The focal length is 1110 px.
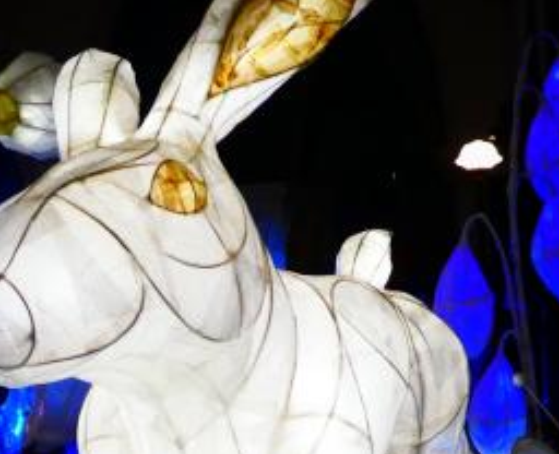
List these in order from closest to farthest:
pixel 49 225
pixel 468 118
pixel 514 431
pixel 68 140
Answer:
pixel 49 225 < pixel 68 140 < pixel 514 431 < pixel 468 118

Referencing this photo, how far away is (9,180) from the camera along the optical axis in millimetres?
5114

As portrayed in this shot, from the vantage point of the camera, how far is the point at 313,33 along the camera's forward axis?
3.42 feet

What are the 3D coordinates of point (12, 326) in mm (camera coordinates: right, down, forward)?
(-209, 77, 851)

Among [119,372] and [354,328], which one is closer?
[119,372]

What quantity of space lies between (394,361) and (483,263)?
2503 millimetres

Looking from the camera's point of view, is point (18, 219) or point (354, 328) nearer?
point (18, 219)

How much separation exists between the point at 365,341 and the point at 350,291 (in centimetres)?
11

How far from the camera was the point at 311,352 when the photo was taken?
1133 mm

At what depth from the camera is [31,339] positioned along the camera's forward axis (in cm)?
86

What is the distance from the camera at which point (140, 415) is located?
1079mm

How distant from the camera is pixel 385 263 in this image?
1551mm

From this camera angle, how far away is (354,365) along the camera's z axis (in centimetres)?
115

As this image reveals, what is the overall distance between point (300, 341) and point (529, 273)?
259 centimetres

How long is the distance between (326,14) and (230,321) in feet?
0.98

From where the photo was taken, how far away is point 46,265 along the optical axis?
87cm

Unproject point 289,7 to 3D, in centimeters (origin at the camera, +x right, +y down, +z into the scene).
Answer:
(1, -20, 104)

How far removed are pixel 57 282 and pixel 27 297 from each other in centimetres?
3

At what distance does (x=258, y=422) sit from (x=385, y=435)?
0.51ft

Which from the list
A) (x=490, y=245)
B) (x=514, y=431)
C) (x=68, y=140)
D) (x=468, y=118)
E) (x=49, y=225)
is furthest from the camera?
(x=468, y=118)

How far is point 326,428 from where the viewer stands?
3.55 feet

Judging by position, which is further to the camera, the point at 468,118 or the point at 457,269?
the point at 468,118

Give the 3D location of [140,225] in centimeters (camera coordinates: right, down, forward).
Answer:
(-11, 0, 92)
